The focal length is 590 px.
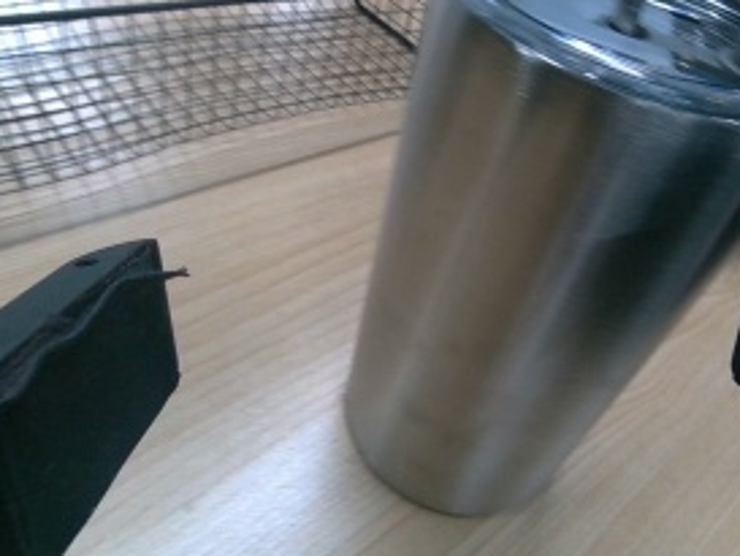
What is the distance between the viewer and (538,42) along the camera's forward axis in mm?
99

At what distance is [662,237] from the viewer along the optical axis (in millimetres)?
114

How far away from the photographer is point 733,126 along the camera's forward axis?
9.5cm

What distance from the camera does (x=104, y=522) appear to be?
209 millimetres
